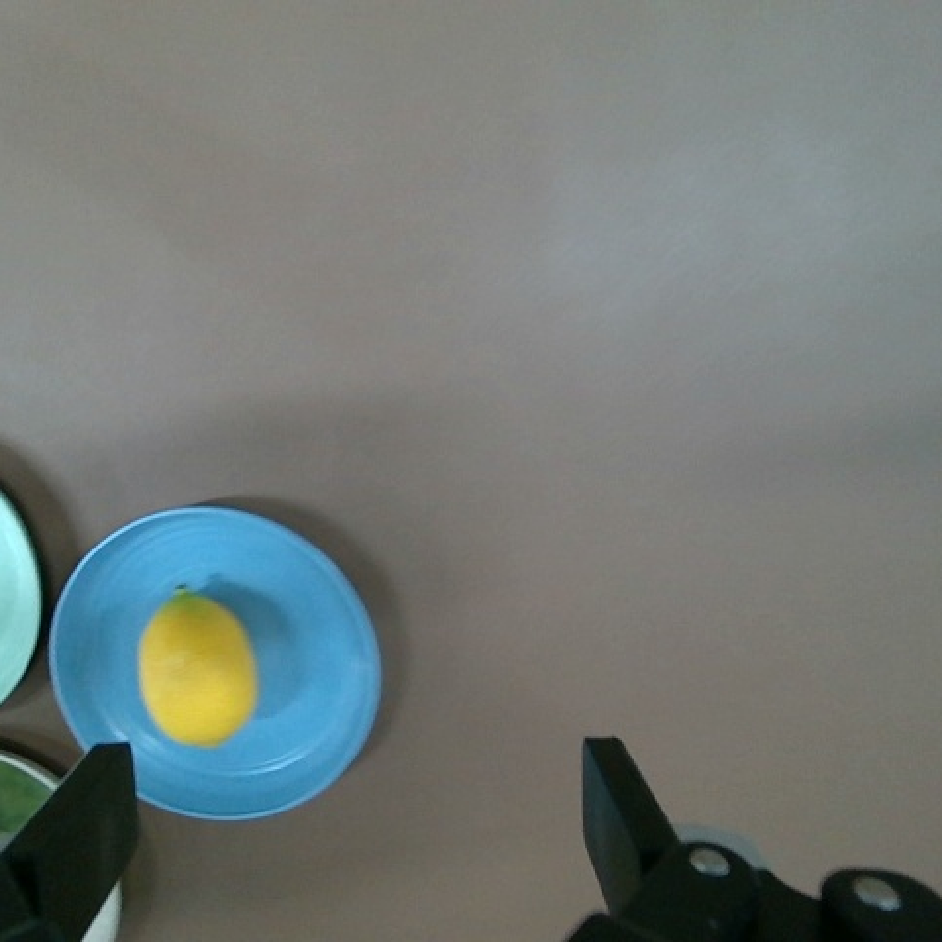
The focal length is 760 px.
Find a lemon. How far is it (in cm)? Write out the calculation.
Location: (197, 668)
Edges: (199, 595), (199, 744)
Span in pixels = 744 - 595 = 149 px
True span ~ 8.2 cm
Distance = focal length * true span / span in pixels = 760 * 8.2 / 149 = 41.8 cm
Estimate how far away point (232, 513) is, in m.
0.427
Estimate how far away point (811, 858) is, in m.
0.460
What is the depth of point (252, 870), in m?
0.493
